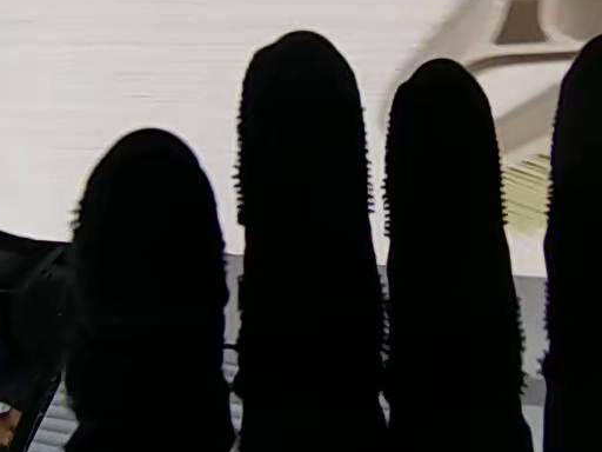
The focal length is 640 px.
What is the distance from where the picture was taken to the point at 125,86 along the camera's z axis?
0.876ft

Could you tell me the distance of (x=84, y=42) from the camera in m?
0.24

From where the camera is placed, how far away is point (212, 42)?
22.7 centimetres

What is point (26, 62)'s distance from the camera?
0.26m
